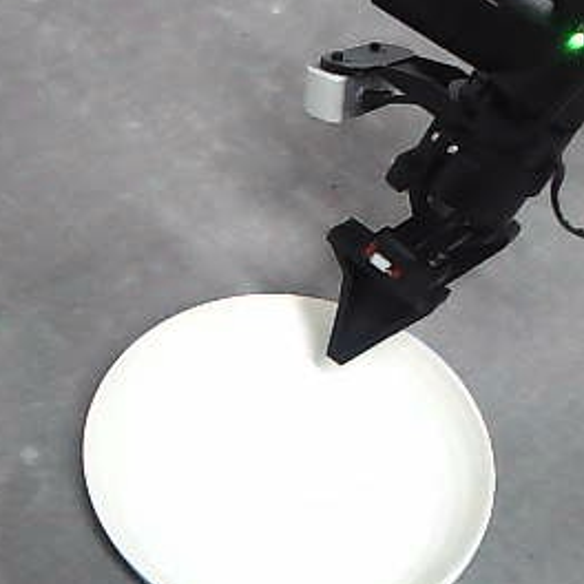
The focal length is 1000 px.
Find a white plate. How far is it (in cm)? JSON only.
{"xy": [299, 498], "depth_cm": 50.3}
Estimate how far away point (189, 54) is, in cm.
71.6
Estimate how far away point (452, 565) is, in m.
0.480
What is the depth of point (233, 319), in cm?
55.5
